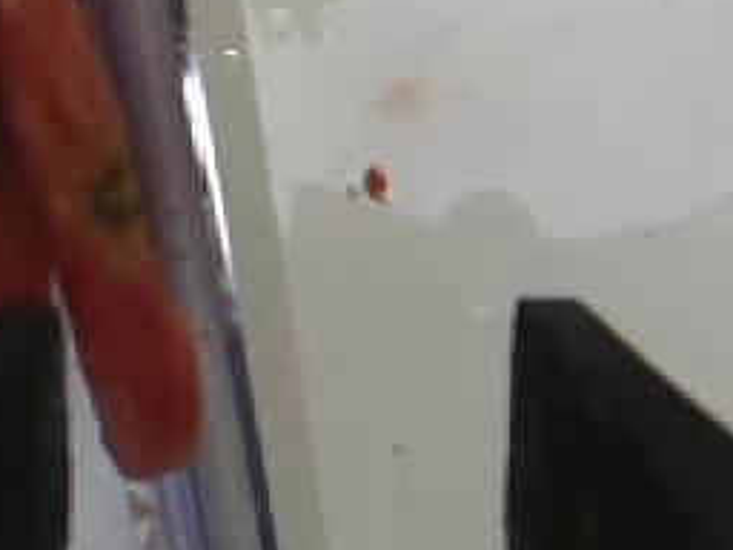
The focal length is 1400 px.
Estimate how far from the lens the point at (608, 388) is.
10.2 cm, roughly.
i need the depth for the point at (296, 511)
Estimated at 25.2 cm.
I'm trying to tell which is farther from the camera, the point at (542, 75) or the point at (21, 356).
Looks like the point at (542, 75).
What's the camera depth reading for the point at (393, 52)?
About 22.2 cm.
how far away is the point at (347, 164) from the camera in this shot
The point at (347, 164) sits about 22.8 cm away.
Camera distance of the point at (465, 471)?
Maybe 25.5 cm.
